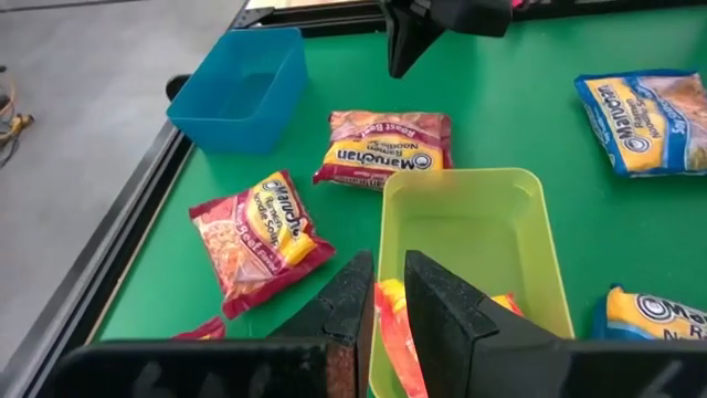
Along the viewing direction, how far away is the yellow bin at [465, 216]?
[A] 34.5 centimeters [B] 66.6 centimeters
[A]

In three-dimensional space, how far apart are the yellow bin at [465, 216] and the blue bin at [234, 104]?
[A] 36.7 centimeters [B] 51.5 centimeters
[A]

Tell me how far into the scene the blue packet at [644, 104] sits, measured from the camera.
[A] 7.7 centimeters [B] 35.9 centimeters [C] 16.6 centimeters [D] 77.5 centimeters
[B]

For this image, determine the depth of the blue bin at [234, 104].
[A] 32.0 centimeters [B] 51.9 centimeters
[B]

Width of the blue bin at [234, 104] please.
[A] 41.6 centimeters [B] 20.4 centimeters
[B]

